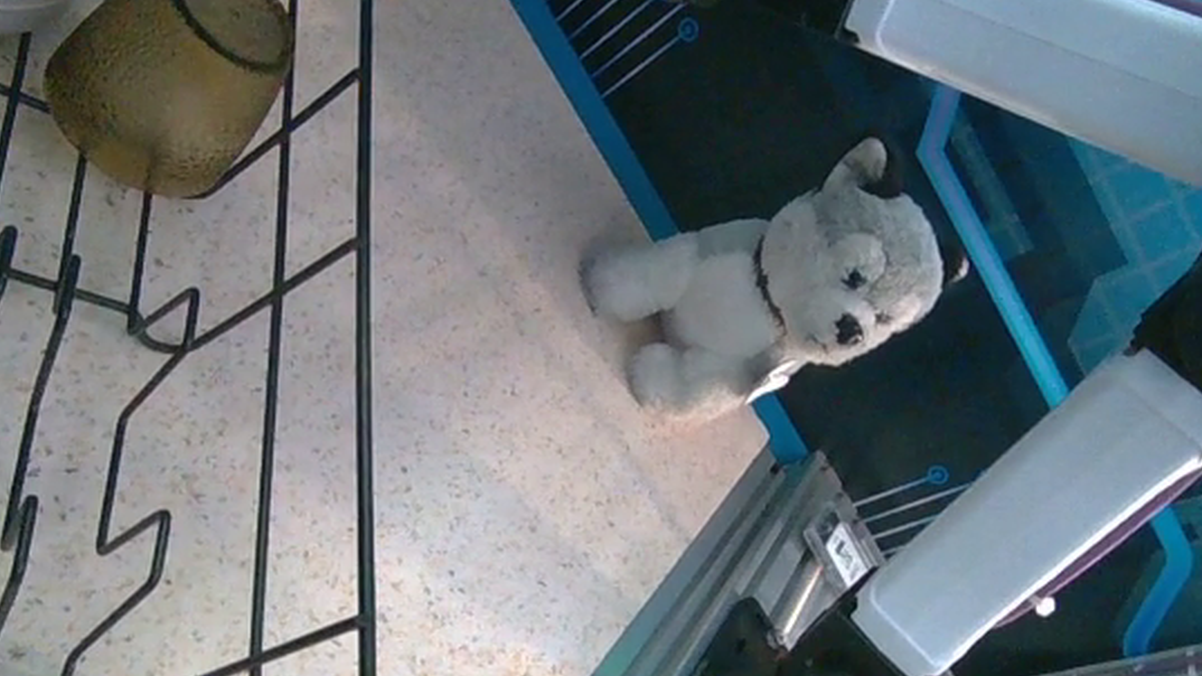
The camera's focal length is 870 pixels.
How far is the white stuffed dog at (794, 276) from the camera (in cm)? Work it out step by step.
Physical size ≈ 19.3 cm
Edge pixels: (663, 332), (927, 220)
Apparent size = √((927 − 663)² + (332 − 220)²) = 287 px
Depth = focal length × physical size ÷ apparent size = 870 × 19.3 ÷ 287 = 58.5 cm
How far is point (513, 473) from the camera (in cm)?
49.7
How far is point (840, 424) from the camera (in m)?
0.775
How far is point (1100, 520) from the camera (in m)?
0.380
